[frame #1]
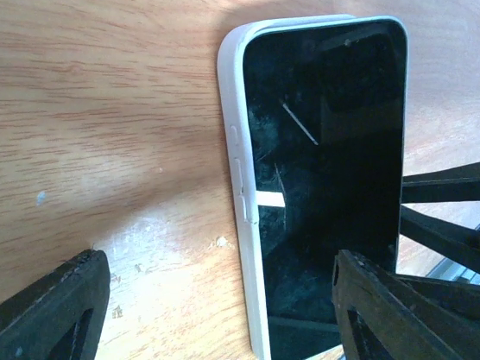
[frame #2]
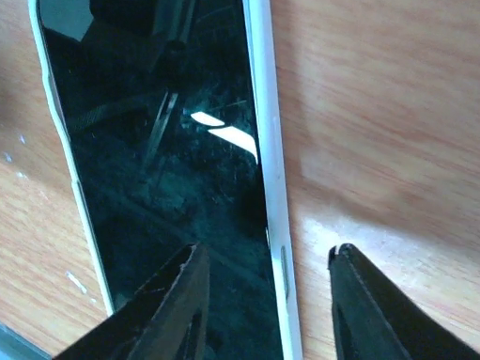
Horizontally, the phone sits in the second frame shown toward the left.
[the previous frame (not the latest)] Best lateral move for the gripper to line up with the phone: right.
